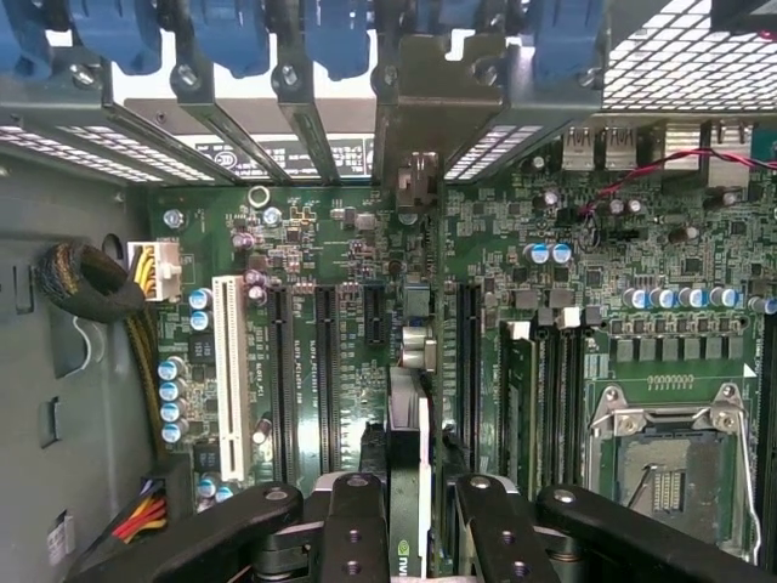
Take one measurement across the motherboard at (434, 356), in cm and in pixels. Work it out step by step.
Actual size ≈ 27.6 cm
Opposite edges: (161, 351), (764, 364)
Size in the image = sqrt((764 - 161)^2 + (364 - 351)^2) = 603 px
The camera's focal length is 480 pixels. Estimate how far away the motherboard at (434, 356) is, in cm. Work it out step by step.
Depth = focal length * actual size / size in the image = 480 * 27.6 / 603 = 22.0 cm
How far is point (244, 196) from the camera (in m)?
0.205
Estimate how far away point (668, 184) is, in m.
0.204
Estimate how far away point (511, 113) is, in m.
0.104
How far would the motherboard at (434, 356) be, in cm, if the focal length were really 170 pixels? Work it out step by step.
Depth = focal length * actual size / size in the image = 170 * 27.6 / 603 = 7.8 cm
